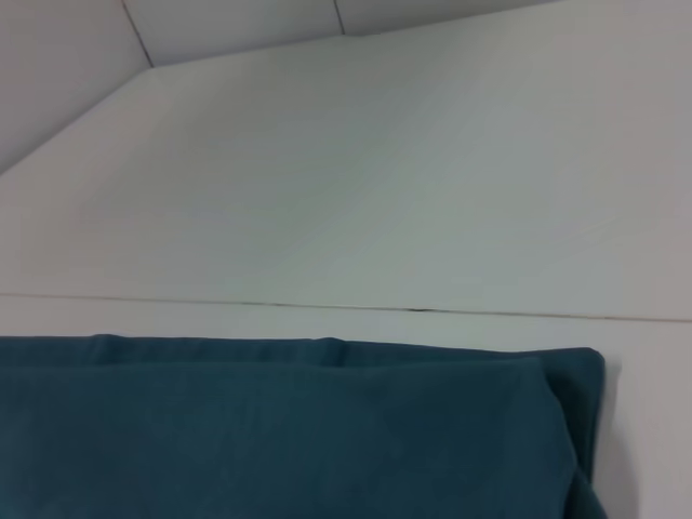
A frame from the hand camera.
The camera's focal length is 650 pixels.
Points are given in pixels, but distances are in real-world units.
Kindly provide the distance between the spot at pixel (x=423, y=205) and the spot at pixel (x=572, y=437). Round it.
I'd say 25 cm.
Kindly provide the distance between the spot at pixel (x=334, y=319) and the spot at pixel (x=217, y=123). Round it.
I'd say 46 cm.
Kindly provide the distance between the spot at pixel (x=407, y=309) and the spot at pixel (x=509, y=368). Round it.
I'd say 9 cm.
